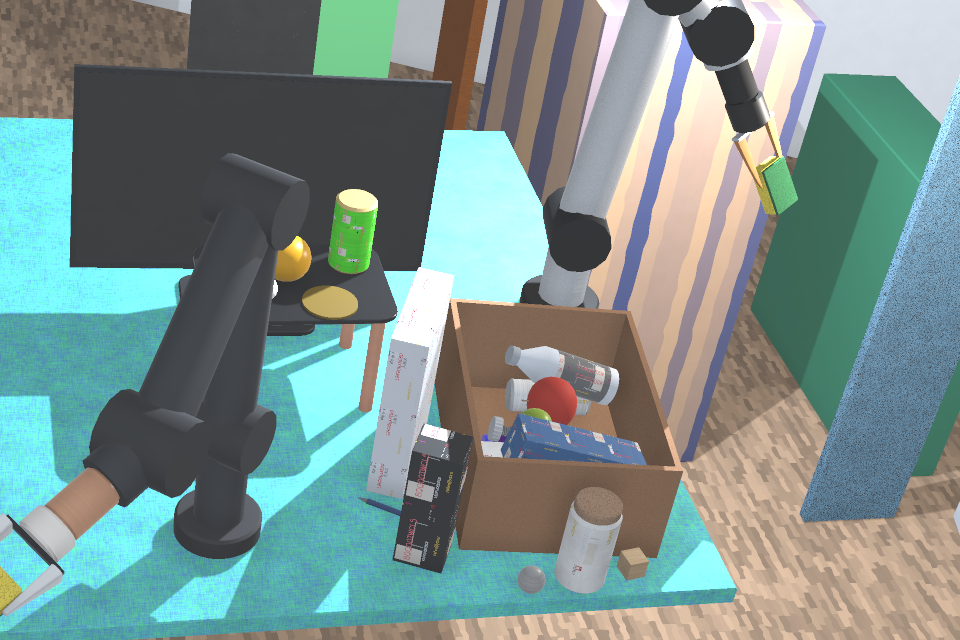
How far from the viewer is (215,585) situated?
2.202 meters

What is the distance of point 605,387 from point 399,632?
1128 mm

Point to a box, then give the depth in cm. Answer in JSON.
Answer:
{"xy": [432, 497], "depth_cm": 222.1}

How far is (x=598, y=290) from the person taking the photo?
3721 mm

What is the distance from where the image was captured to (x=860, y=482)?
156.04 inches

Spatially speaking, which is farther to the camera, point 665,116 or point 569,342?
point 665,116

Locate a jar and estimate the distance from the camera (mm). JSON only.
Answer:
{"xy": [589, 540], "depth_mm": 2243}

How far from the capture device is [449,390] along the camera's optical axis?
2514mm

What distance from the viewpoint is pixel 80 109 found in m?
2.464

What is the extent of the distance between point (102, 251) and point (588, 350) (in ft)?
2.660

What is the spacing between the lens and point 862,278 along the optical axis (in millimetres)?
4155

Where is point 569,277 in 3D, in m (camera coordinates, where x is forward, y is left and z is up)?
(2.813, -0.157, 0.074)

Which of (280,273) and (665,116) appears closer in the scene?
(280,273)

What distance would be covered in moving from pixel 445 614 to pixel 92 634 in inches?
18.95

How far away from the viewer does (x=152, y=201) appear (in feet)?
8.484

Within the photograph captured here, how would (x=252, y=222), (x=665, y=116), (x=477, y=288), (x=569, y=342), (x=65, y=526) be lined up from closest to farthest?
(x=65, y=526) → (x=252, y=222) → (x=569, y=342) → (x=477, y=288) → (x=665, y=116)

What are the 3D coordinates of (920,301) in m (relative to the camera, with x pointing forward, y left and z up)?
(3.652, -1.000, 0.042)

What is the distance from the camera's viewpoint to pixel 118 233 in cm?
260.7

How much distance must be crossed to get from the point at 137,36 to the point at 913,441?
3.081m
